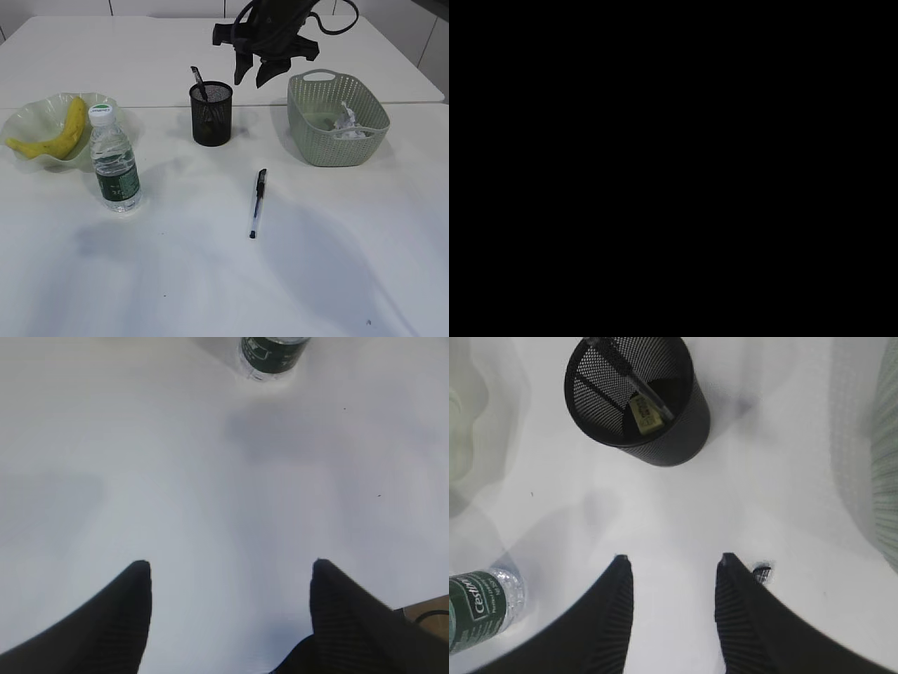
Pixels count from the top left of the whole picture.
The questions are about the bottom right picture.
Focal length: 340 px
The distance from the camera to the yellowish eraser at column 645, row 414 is 30 centimeters.
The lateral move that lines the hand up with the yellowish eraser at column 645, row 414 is 2 centimeters to the left.
